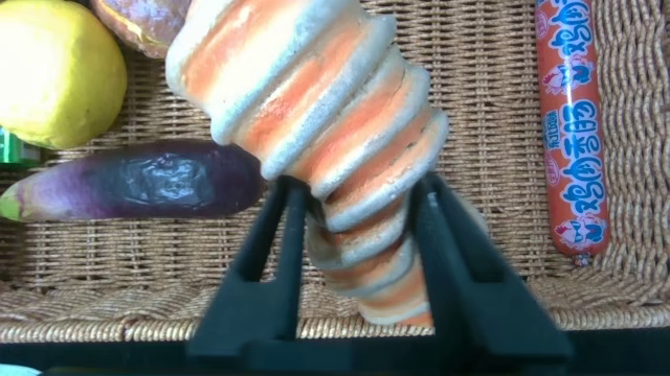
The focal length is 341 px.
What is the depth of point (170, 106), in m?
0.22
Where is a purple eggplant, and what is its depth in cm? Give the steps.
Location: (138, 179)
Edge pixels: (130, 145), (133, 217)
Size in the image = sqrt((133 - 130)^2 + (217 - 145)^2) = 72 px
Physical size: about 3.7 cm
Distance from the camera = focal length * physical size / size in the image = 341 * 3.7 / 72 = 17.5 cm
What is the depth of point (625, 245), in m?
0.20
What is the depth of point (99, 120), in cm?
19.0
